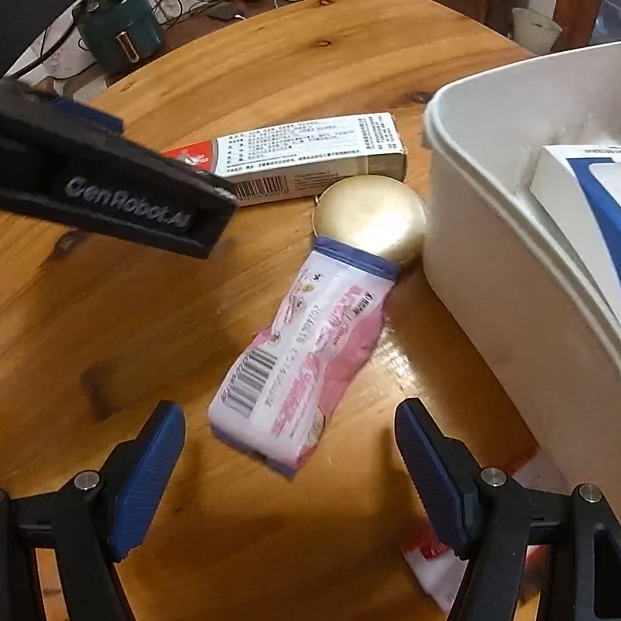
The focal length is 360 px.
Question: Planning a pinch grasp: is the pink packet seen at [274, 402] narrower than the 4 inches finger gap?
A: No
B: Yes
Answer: B

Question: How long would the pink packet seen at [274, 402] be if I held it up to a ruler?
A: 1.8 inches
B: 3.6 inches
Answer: B

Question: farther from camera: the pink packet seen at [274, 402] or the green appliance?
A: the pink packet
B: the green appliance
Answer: B

